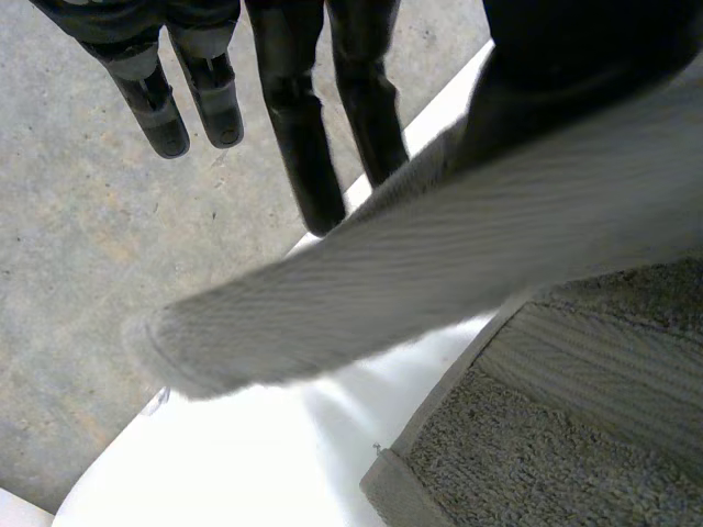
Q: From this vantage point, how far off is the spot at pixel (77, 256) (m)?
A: 0.466 m
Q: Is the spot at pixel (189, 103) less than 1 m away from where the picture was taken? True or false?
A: True
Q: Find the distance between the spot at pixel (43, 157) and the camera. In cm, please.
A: 44.6 cm
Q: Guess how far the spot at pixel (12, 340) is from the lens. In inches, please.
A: 17.5 in
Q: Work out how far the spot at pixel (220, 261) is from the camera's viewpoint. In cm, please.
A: 53.5 cm
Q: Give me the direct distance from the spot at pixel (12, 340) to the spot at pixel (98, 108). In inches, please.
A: 10.4 in
